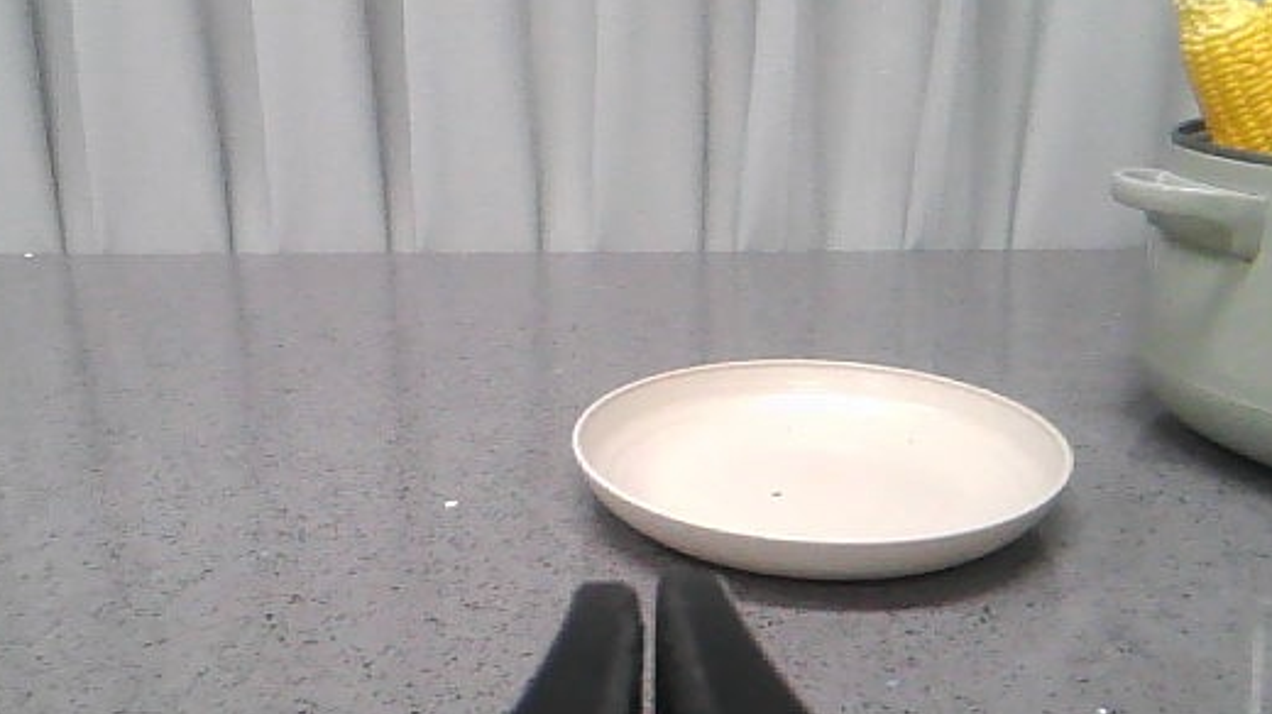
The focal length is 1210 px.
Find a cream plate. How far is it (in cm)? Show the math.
Pixel: (793, 468)
Endpoints: (583, 469), (1070, 469)
Apparent size = 1070 - 583 = 487 px
Real size ≈ 18.4 cm
Distance = focal length * real size / apparent size = 1210 * 18.4 / 487 = 45.7 cm
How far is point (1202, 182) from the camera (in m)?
0.504
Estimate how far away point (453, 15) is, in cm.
89.4
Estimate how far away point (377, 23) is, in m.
0.913
